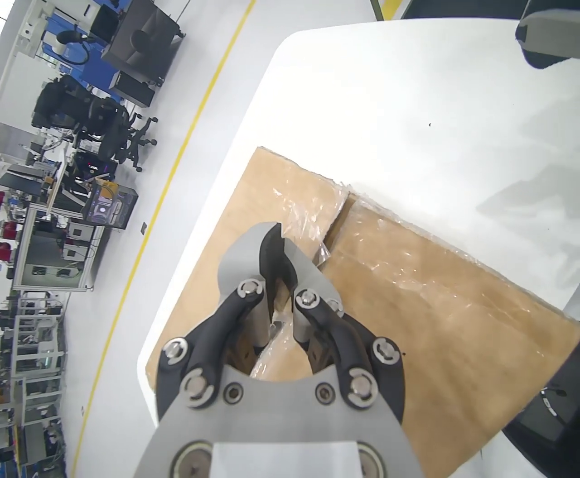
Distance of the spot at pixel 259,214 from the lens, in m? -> around 0.165 meters
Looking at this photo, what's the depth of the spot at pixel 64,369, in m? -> around 3.466 meters
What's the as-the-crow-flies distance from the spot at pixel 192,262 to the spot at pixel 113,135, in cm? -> around 280.9 centimeters
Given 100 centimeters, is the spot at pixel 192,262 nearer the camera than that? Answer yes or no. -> yes
